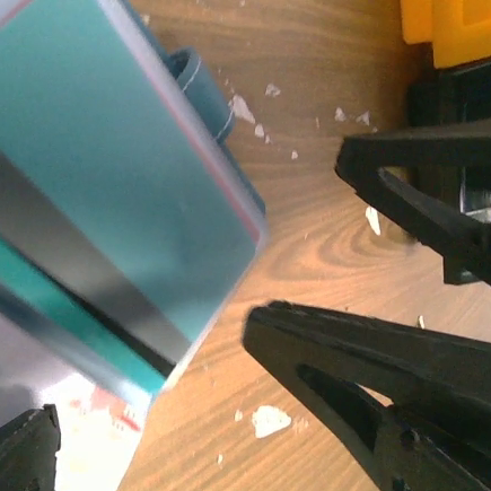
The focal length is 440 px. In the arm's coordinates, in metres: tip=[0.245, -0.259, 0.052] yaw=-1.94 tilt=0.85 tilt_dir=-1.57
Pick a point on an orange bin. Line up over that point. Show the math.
Orange bin: pixel (468, 31)
Going straight down, the gripper lands at: (133, 394)
Gap right in the picture: about 0.159 m
Gap up in the picture: about 0.119 m
Picture right, in the arm's axes = (cos(yaw), sin(yaw)) = (cos(-1.94), sin(-1.94)) = (-0.361, -0.933)
Picture up, in the arm's axes = (-sin(yaw), cos(yaw)) = (0.933, -0.361)
Move = gap right * picture right + gap up * picture up = 0.159 * (-0.361, -0.933) + 0.119 * (0.933, -0.361) = (0.054, -0.191) m
New position = tip + move = (0.245, -0.259) + (0.054, -0.191) = (0.299, -0.450) m
Distance to move = sqrt(0.054^2 + (-0.191)^2) = 0.198 m
Already lined up (within 0.02 m)? 0.198 >= 0.02, so no
